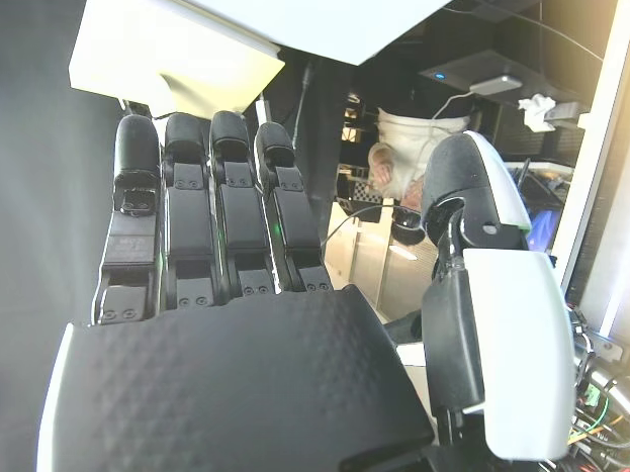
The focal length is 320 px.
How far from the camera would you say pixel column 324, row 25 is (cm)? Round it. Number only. 40
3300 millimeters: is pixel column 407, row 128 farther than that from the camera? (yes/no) No.
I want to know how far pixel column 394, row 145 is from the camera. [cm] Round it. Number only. 153
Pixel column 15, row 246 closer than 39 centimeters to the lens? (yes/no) No.
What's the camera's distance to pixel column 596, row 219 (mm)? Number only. 381
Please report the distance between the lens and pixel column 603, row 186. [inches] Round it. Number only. 15
